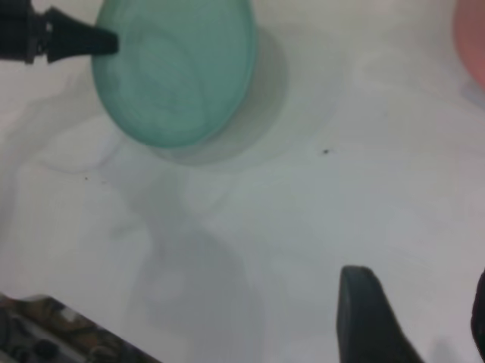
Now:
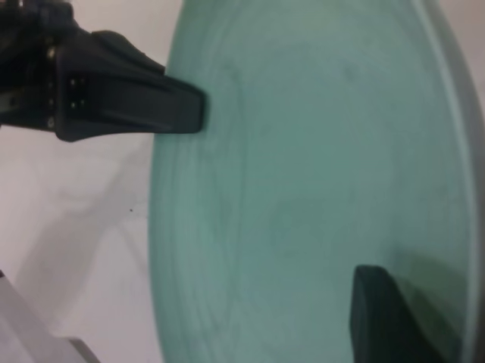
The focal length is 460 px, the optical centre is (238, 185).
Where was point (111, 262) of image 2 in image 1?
[68, 224]
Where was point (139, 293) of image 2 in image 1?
[101, 246]
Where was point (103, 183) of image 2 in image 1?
[47, 158]
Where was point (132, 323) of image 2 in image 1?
[98, 271]
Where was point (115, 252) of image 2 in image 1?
[71, 216]
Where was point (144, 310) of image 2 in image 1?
[109, 259]
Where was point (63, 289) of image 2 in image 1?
[15, 255]
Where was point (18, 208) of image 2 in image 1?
out of view
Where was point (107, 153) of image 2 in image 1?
[47, 132]
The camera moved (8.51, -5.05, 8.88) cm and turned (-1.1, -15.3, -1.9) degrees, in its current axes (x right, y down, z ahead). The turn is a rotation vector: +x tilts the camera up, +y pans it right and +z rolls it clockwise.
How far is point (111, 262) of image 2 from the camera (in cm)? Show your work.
Same point in image 1: (68, 224)
Lens distortion: small
Corrected for the turn = (68, 224) rotated by (1.1, 15.3, 1.9) degrees = (197, 210)
Parallax in x = 197 − 111 = 86 px
Pixels from centre = 197 − 238 = -41 px
Depth = (focal length × move right − pixels from centre × move ahead) ÷ parallax = (460 × 8.51 − (-41) × 8.88) ÷ 86 = (3914.6 − (-364.08)) ÷ 86 = 4278.68 ÷ 86 = 49.8 cm
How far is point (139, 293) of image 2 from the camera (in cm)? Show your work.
Same point in image 1: (101, 246)
Lens distortion: small
Corrected for the turn = (101, 246) rotated by (1.1, 15.3, 1.9) degrees = (226, 232)
Parallax in x = 226 − 139 = 87 px
Pixels from centre = 226 − 238 = -12 px
Depth = (focal length × move right − pixels from centre × move ahead) ÷ parallax = (460 × 8.51 − (-12) × 8.88) ÷ 87 = (3914.6 − (-106.56)) ÷ 87 = 4021.16 ÷ 87 = 46.2 cm
